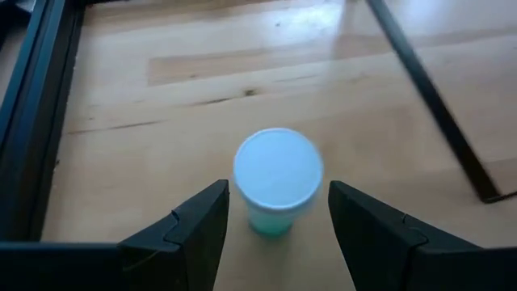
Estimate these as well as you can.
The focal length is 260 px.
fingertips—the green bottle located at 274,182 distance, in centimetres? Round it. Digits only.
4
